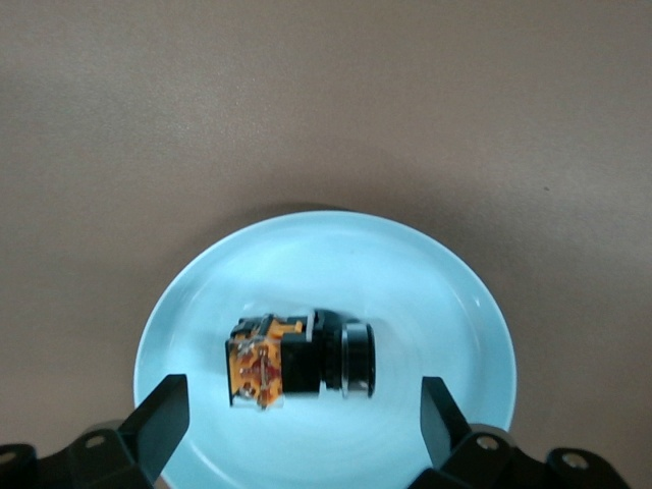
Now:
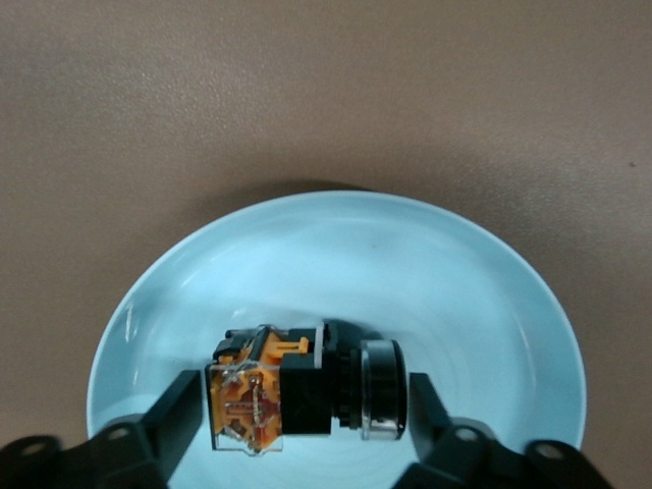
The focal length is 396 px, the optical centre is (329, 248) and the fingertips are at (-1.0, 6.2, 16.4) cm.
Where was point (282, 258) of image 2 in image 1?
[283, 262]
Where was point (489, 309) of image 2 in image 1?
[442, 300]
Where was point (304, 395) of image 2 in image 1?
[299, 363]
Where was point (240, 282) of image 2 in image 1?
[251, 281]
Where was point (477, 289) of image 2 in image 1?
[432, 285]
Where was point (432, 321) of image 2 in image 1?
[398, 310]
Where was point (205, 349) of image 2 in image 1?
[224, 331]
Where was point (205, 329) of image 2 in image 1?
[223, 316]
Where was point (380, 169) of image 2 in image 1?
[356, 194]
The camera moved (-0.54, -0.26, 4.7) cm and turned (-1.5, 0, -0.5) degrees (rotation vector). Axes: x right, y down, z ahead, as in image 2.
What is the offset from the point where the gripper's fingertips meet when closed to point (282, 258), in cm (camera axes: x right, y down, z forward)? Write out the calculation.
Match in image 1: (283, 262)
Lens distortion: small
With the camera's turn undone = (283, 262) rotated by (1.5, 0, 0.5) degrees = (283, 251)
Parallax in y = 251 − 258 = -7 px, too small to triangulate
Depth ≈ 14.4 cm
Right of the camera = (x − centre x) × depth / focal length = (282 − 329) × 14.4 / 396 = -1.7 cm
Down from the camera = (y − centre y) × depth / focal length = (258 − 248) × 14.4 / 396 = 0.4 cm
Offset = (right, down, depth) − fingertips = (-1.7, 0.4, 14.4) − (-1.0, 6.2, 16.4) = (-0.7, -5.8, -2.0) cm
Between the fingers? no
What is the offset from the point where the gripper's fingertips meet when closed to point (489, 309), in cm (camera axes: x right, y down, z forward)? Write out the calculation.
Match in image 1: (442, 300)
Lens distortion: small
With the camera's turn undone = (442, 300) rotated by (1.5, 0, 0.5) degrees = (441, 290)
Parallax in x = 441 − 489 = -48 px
Pixels from centre = 441 − 329 = 112 px
Depth = (focal length × move right − pixels from centre × move ahead) / parallax = (396 × (-0.54) − 112 × 4.7) / (-48) = (-213.84 − 526.4) / (-48) = -740.24 / (-48) = 15.4 cm
Right of the camera = (x − centre x) × depth / focal length = (489 − 329) × 15.4 / 396 = 6.2 cm
Down from the camera = (y − centre y) × depth / focal length = (309 − 248) × 15.4 / 396 = 2.4 cm
Offset = (right, down, depth) − fingertips = (6.2, 2.4, 15.4) − (-1.0, 6.2, 16.4) = (7.2, -3.8, -1.0) cm
Between the fingers? no
